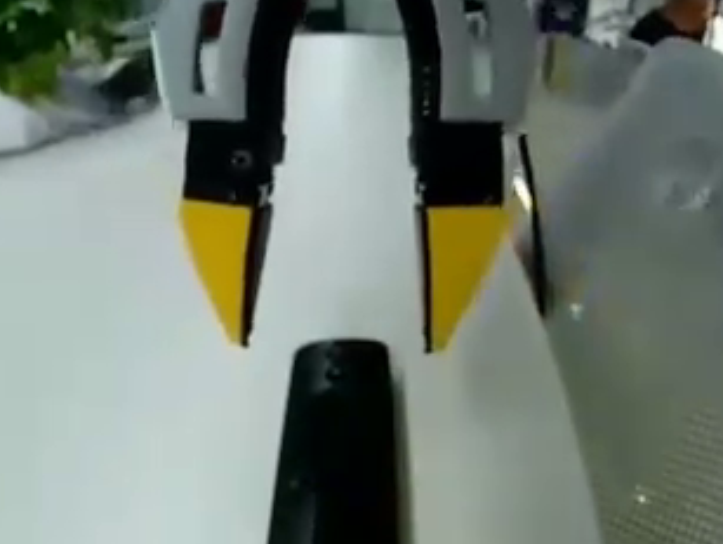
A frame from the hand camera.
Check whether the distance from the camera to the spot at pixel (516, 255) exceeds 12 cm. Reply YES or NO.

YES

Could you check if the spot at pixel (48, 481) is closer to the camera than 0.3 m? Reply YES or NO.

YES

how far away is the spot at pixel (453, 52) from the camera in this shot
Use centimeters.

Approx. 12.0 cm

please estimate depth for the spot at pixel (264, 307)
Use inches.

Approx. 9.3 in

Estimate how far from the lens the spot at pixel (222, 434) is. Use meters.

Approx. 0.171 m

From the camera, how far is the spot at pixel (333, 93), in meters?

Approx. 0.646 m

